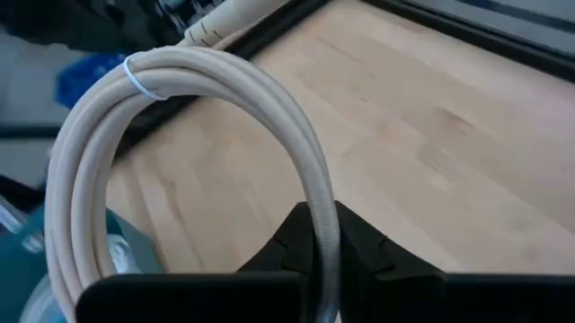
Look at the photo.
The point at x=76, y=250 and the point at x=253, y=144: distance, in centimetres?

My estimate is 36.4 cm.

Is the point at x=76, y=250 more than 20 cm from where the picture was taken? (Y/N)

N

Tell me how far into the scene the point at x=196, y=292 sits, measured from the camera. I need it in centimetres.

Somewhere near 3.5 cm.

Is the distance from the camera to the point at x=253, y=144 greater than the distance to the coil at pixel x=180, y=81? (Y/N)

Y

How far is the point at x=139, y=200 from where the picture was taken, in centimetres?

48.5 cm.

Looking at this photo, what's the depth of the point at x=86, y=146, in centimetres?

I'd estimate 10.1 cm.

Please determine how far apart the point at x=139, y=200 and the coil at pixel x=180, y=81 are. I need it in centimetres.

46.1 cm or so.

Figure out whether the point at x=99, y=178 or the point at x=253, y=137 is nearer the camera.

The point at x=99, y=178, I think.

